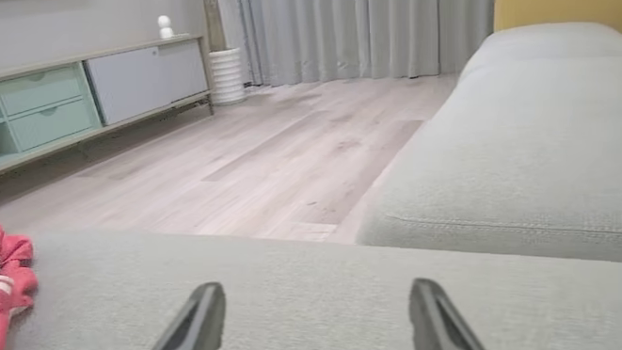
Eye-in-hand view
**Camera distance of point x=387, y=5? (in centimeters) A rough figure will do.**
366 cm

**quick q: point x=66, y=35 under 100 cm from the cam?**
no

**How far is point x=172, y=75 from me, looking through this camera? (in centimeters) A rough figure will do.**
286 cm

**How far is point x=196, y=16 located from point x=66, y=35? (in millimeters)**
1132 mm

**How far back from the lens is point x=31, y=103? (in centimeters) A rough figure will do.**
207 cm

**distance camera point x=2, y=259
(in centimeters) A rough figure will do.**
41 cm

